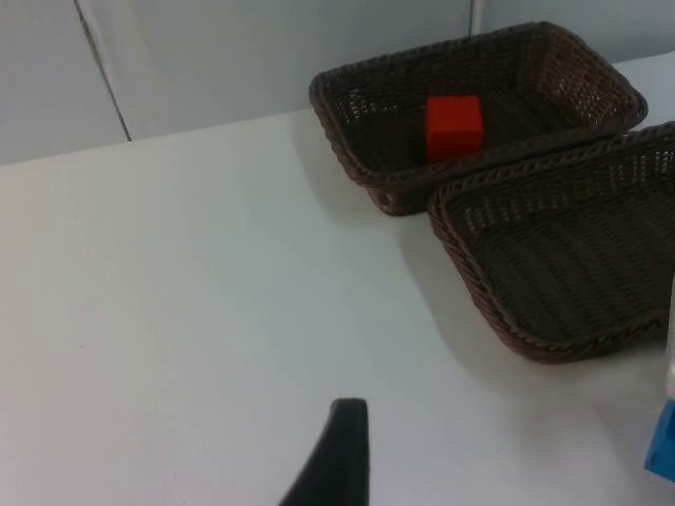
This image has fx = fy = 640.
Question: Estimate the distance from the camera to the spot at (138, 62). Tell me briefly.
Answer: About 26.4 inches from the camera.

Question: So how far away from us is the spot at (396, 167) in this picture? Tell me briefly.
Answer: Looks like 25.6 inches.

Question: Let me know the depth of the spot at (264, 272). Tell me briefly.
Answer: Maybe 23.2 inches.

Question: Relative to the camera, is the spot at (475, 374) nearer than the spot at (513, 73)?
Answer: Yes

